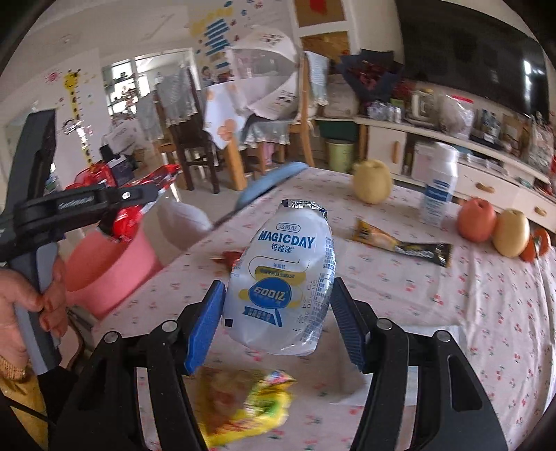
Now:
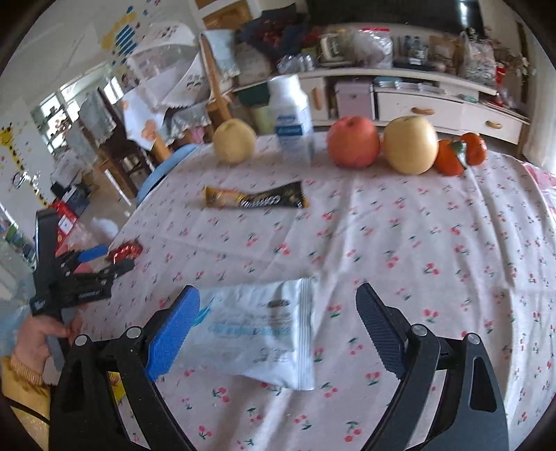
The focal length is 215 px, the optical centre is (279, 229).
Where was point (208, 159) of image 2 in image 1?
[331, 186]
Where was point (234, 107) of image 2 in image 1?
[314, 136]
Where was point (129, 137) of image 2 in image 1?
[205, 129]
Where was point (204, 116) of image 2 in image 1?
[284, 135]
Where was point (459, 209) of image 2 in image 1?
[531, 289]
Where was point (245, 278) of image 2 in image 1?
[410, 319]
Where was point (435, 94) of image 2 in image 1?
[498, 173]
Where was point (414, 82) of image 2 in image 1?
[482, 157]
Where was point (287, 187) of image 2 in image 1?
[437, 246]
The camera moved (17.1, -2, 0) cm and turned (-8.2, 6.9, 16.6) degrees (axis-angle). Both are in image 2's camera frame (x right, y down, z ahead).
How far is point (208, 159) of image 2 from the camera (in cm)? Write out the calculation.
Match in image 1: (331, 186)
Lens distortion: too large to triangulate
Depth ≈ 42.5 cm
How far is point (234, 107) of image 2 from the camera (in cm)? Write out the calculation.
Match in image 1: (314, 136)
Lens distortion: too large to triangulate
Depth ≈ 134.4 cm
